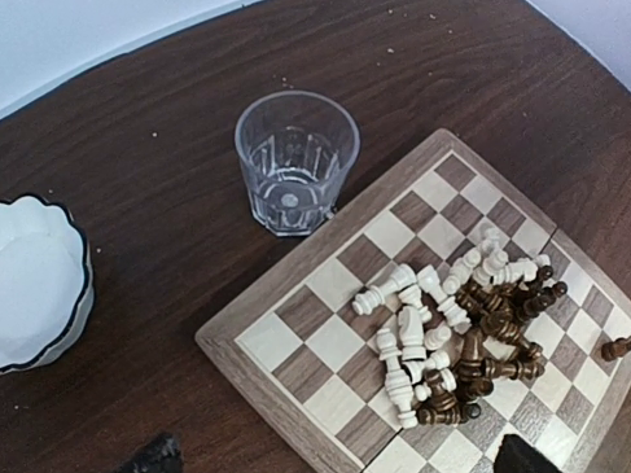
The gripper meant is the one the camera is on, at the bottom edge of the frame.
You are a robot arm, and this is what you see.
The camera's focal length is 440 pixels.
If the gripper moves 0.07 m in the direction it points, is it still short of the board at [290, 345], or not?
A) No
B) Yes
B) Yes
What is the Euclidean distance from the gripper fingertips to the white bowl at [17, 277]?
A) 0.32 m
B) 0.15 m
A) 0.32 m
In this wrist-cam shot, is the board at [290, 345] right of the fingers?
A) Yes
B) No
B) No
